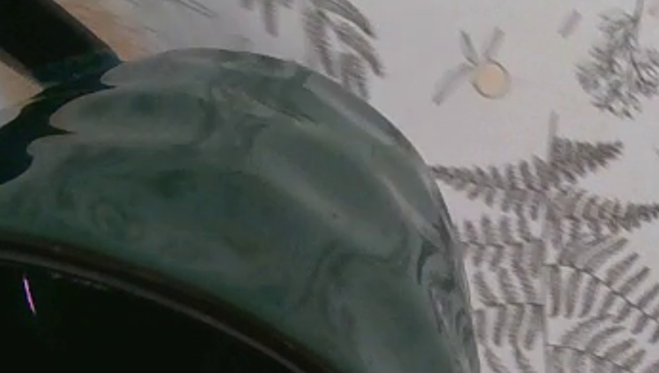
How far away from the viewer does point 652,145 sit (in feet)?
0.577

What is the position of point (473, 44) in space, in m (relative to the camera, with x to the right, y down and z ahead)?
(0.032, -0.031, 0.178)

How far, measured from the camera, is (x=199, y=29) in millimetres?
196

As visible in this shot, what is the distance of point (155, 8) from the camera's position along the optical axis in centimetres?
19.7

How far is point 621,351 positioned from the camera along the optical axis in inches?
8.06

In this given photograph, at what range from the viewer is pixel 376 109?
0.629 feet

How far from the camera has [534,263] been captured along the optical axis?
0.654ft

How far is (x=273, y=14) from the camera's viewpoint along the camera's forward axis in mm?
189

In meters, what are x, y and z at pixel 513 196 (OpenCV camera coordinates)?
(0.044, 0.002, 0.193)

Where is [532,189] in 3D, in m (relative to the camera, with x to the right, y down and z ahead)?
(0.048, 0.001, 0.190)

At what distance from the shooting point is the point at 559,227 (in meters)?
0.193

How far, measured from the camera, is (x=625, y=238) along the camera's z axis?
18.9 centimetres
